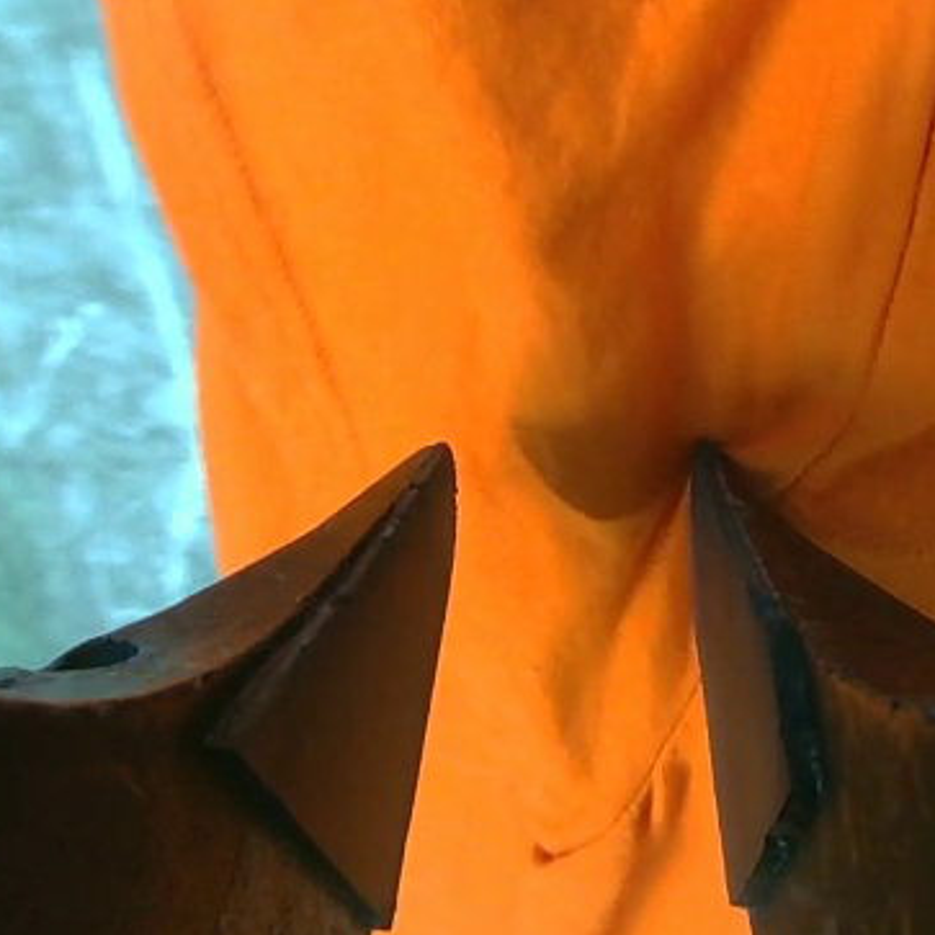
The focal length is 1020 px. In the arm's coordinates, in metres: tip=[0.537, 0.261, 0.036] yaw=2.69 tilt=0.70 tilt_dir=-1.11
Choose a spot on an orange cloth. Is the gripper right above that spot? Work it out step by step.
Orange cloth: pixel (897, 114)
Where the gripper would land: (569, 468)
Error right in the picture ≈ 0.040 m
Error up in the picture ≈ 0.056 m
Picture right, in the arm's axes = (cos(yaw), sin(yaw)) = (cos(2.69), sin(2.69)) = (-0.900, 0.436)
Picture up, in the arm's axes = (-sin(yaw), cos(yaw)) = (-0.436, -0.900)
Move = error right × picture right + error up × picture up = 0.040 × (-0.900, 0.436) + 0.056 × (-0.436, -0.900) = (-0.060, -0.033) m
Goal = tip + move = (0.537, 0.261) + (-0.060, -0.033) = (0.477, 0.228) m
Length of the move = √((-0.060)² + (-0.033)²) = 0.068 m
Lined up (within 0.02 m)? 0.068 ≥ 0.02, so no
